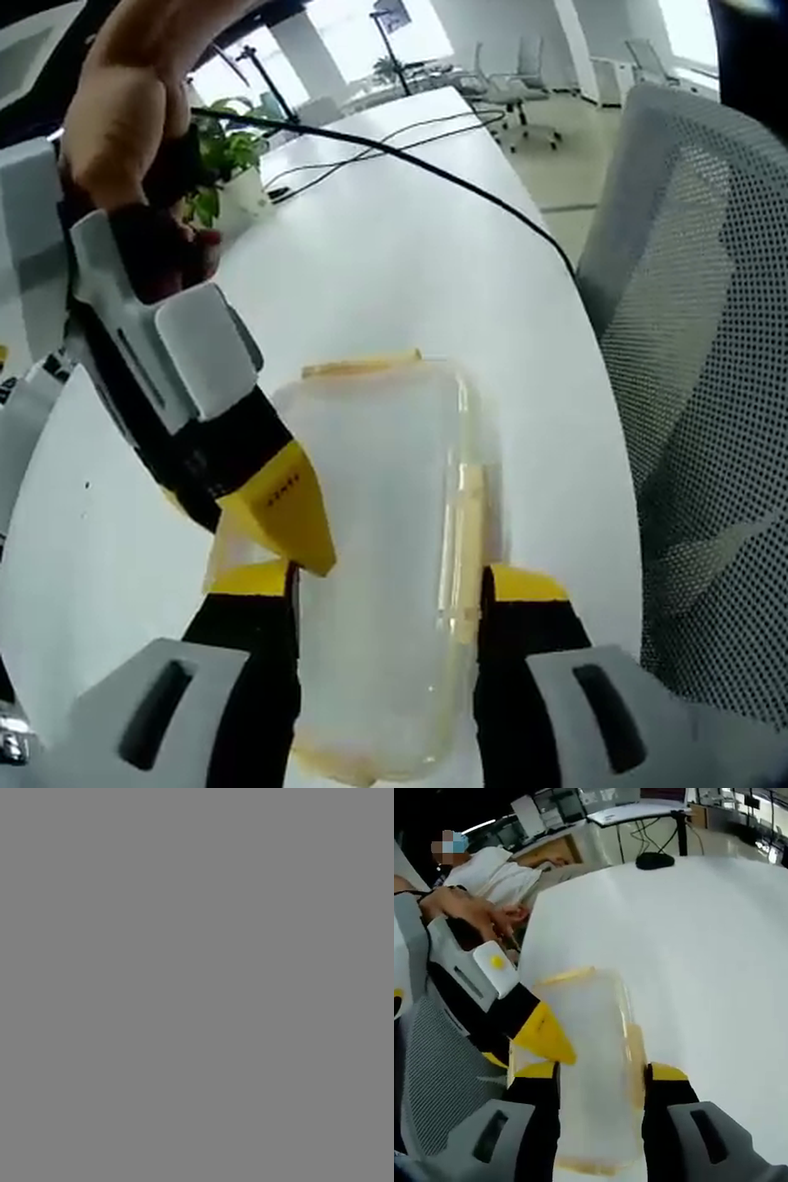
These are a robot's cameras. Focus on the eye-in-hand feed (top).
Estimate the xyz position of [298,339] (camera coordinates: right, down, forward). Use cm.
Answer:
(-9.1, -5.1, 32.9)

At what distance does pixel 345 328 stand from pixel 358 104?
322.0cm

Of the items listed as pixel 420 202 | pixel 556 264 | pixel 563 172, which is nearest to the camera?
pixel 556 264

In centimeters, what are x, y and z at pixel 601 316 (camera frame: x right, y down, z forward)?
(17.0, -6.4, 25.3)

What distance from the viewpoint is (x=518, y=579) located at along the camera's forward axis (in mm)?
89

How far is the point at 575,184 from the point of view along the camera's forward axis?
1670 mm

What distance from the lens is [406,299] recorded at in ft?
1.010

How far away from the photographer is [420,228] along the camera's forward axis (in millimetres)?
377

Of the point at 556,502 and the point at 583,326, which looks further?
the point at 583,326

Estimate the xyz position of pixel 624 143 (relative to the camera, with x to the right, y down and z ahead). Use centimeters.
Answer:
(14.9, -16.3, 15.0)

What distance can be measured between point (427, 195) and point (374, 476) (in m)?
0.391

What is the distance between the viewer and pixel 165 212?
75mm

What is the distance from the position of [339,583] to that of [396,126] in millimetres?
1083

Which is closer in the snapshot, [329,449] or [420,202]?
[329,449]

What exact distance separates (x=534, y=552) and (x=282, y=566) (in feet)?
0.414

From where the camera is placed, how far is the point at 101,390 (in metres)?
0.115

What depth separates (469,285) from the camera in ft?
0.955

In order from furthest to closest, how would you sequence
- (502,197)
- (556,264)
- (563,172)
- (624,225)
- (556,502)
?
(563,172), (502,197), (556,264), (624,225), (556,502)

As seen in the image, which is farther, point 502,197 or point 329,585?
point 502,197

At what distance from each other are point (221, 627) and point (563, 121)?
392.6 centimetres

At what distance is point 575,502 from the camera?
0.165m

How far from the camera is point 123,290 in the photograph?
0.066m

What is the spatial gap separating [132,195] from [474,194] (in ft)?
1.374
